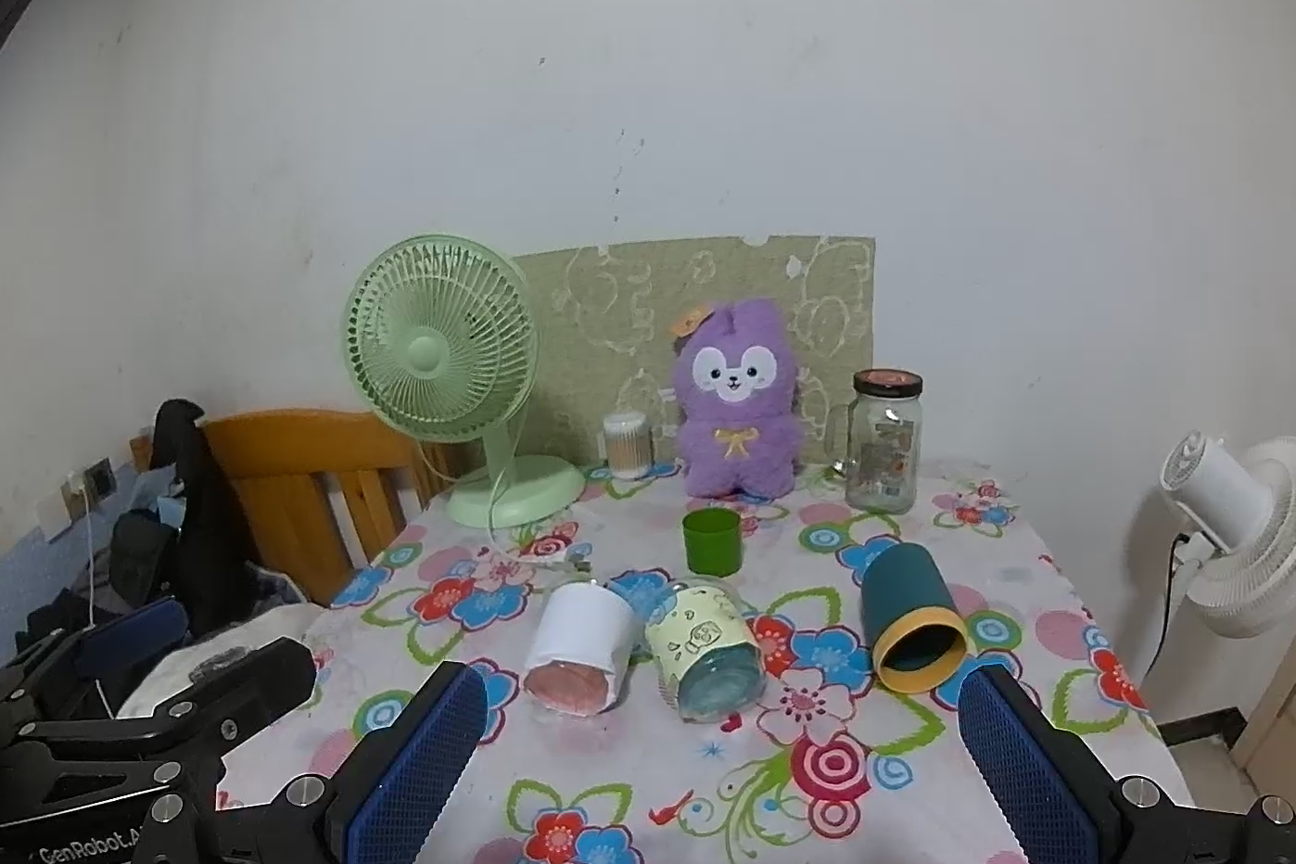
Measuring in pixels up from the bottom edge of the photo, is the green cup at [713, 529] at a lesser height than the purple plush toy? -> Yes
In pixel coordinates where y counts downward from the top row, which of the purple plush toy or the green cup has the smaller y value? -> The purple plush toy
